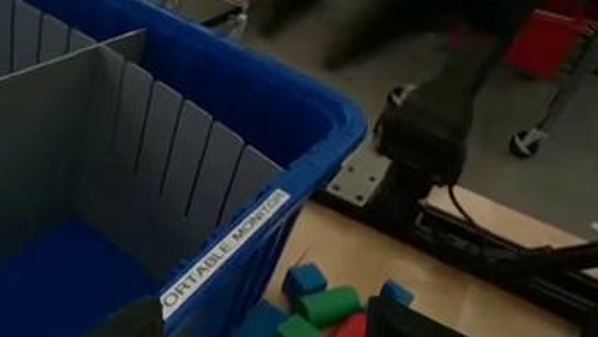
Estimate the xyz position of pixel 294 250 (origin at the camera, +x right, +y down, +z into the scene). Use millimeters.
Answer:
(-6, 91, 616)

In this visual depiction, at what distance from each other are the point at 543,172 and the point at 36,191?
8.701 ft

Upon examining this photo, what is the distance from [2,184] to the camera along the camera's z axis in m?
0.41

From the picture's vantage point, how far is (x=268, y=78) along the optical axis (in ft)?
1.56

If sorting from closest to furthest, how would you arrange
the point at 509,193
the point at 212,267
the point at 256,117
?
the point at 212,267
the point at 256,117
the point at 509,193

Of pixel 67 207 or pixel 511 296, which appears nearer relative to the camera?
pixel 67 207

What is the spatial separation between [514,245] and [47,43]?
0.55 m

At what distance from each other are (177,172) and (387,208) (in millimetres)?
307

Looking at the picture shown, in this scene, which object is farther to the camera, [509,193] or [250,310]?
[509,193]

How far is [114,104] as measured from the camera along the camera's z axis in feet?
1.51

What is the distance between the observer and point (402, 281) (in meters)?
0.62

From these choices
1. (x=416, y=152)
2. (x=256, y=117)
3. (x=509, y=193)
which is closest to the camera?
(x=256, y=117)

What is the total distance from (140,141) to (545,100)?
3.44 metres

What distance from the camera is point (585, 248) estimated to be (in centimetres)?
61.1

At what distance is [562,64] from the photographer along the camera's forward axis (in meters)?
3.05

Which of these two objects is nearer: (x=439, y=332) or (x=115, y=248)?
(x=439, y=332)

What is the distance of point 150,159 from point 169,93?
6.5 cm

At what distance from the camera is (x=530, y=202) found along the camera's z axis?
2487 mm

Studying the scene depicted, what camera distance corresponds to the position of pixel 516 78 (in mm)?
3695

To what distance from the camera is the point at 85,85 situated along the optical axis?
1.484 ft

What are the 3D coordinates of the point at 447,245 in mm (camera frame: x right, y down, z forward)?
(169, 90, 665)

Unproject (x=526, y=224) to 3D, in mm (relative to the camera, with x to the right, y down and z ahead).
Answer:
(293, 75, 769)

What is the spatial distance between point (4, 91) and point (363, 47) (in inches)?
9.60
